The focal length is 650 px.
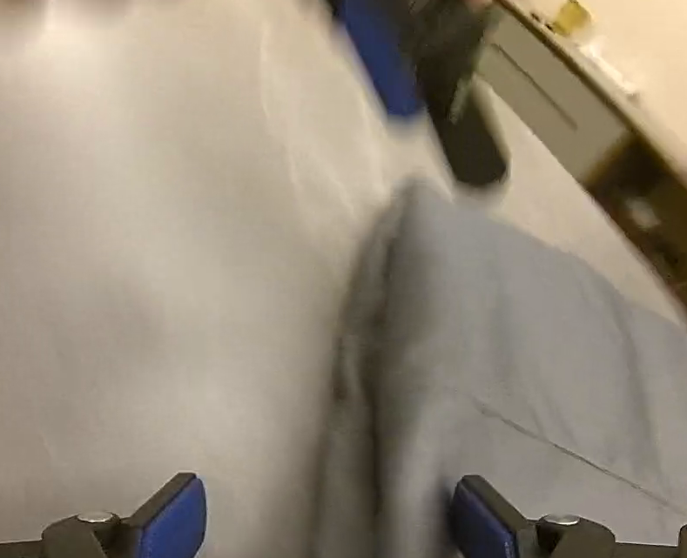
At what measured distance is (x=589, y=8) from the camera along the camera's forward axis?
1859 mm

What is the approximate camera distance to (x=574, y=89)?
5.172 feet

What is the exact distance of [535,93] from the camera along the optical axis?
1.655m

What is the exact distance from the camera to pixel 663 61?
67.23 inches
